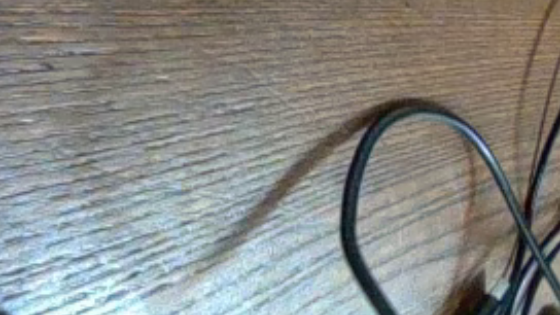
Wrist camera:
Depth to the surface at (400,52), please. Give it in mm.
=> 159
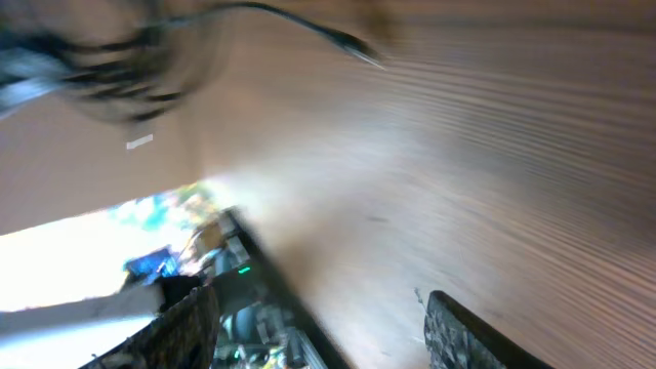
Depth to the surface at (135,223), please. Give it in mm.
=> 2484
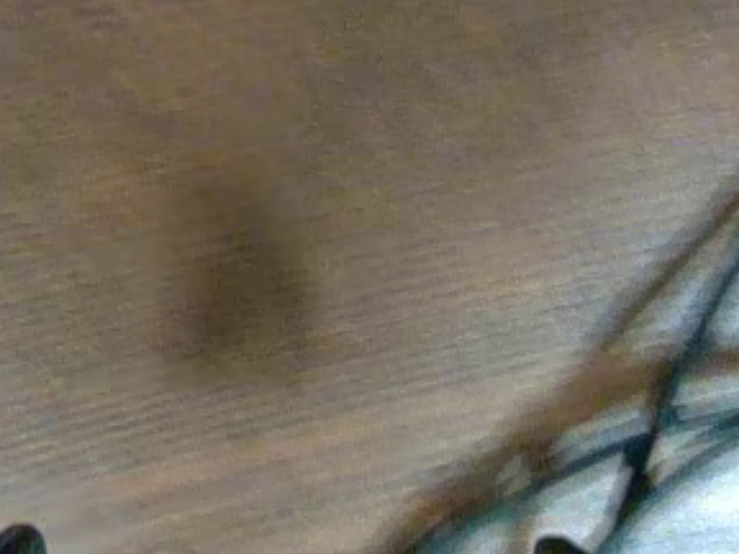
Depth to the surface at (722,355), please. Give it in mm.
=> 135
